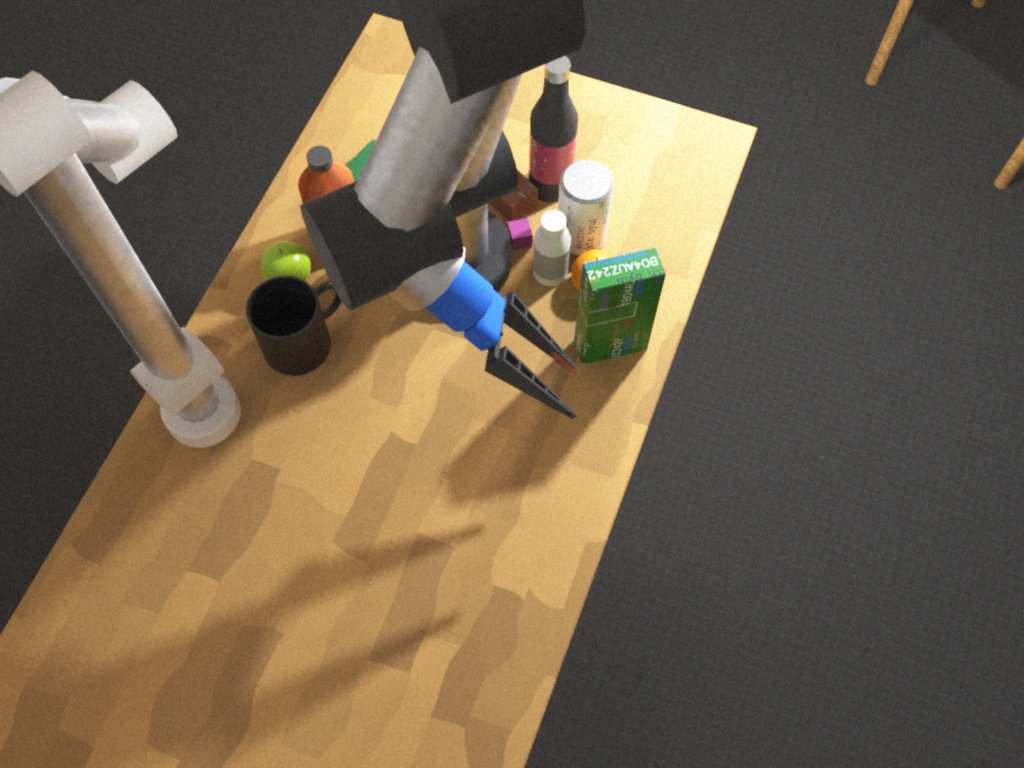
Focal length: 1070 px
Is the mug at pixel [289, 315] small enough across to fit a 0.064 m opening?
no
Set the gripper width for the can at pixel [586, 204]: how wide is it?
The true width of the can at pixel [586, 204] is 0.06 m.
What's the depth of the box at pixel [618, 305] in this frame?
Looking through the camera, the box at pixel [618, 305] is about 1.22 m away.
